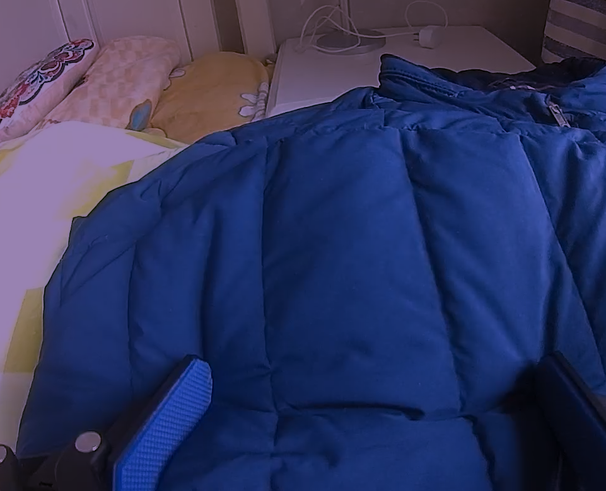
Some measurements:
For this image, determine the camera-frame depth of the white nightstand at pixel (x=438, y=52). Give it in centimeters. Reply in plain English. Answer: The white nightstand at pixel (x=438, y=52) sits 69.3 centimetres from the camera.
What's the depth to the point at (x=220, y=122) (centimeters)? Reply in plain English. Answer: The depth of the point at (x=220, y=122) is 62.4 centimetres.
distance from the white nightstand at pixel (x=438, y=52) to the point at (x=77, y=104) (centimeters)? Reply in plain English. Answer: The segment joining the white nightstand at pixel (x=438, y=52) and the point at (x=77, y=104) has a length of 70.5 centimetres.
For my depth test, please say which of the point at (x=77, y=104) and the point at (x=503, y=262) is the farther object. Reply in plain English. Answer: Between the point at (x=77, y=104) and the point at (x=503, y=262), the one lying at greater depth is the point at (x=77, y=104).
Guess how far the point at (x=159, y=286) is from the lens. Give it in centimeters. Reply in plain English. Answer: The point at (x=159, y=286) sits 12.7 centimetres from the camera.
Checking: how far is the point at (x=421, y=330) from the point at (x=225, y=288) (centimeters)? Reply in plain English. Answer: The vector from the point at (x=421, y=330) to the point at (x=225, y=288) has a length of 6.1 centimetres.
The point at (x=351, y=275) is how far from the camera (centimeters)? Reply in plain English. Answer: The depth of the point at (x=351, y=275) is 11.2 centimetres.
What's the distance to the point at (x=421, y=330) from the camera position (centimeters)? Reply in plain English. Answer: In camera coordinates, the point at (x=421, y=330) has a depth of 10.1 centimetres.
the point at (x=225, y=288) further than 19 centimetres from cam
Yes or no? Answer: no
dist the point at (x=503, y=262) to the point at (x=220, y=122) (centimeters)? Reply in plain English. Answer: Between the point at (x=503, y=262) and the point at (x=220, y=122), the distance is 59.4 centimetres.
